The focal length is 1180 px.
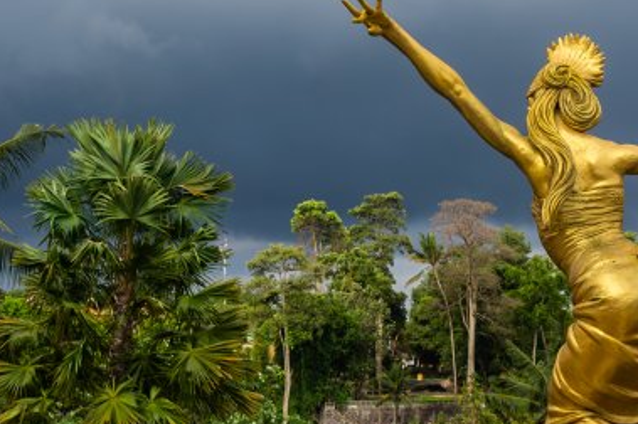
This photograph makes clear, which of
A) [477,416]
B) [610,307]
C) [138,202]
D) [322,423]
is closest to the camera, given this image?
[610,307]

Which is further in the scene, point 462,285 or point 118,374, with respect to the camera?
point 462,285

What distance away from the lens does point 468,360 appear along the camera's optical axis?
43.7 m

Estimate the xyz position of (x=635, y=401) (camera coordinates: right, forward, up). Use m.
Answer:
(2.08, 7.72, -1.25)

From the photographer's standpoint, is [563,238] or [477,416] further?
[477,416]

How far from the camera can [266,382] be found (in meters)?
28.5

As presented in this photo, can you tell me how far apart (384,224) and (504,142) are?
42458mm

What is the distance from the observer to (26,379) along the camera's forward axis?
559 inches

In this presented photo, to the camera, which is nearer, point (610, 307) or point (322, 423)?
point (610, 307)

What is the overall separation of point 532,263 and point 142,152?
33821 mm

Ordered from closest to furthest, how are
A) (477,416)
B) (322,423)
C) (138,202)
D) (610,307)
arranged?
1. (610,307)
2. (138,202)
3. (477,416)
4. (322,423)

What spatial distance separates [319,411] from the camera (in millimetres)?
42219

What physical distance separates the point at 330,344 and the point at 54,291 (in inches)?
1051

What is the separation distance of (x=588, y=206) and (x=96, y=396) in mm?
7906

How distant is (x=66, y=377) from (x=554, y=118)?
310 inches

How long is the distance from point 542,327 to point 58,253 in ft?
112

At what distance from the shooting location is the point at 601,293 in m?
7.61

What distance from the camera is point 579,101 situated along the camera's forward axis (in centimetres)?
831

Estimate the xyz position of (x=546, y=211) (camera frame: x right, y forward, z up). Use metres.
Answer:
(1.56, 8.08, 0.01)

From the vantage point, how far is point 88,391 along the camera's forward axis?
14.6 metres

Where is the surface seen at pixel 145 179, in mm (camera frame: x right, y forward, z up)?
(-2077, 14279, 395)

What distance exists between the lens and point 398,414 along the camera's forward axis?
43014mm

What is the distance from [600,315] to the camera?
24.9 feet
